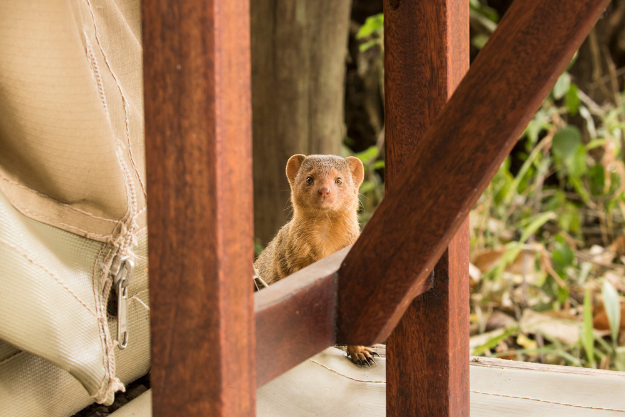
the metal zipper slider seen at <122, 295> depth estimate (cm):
54.7
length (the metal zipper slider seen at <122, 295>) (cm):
5.3
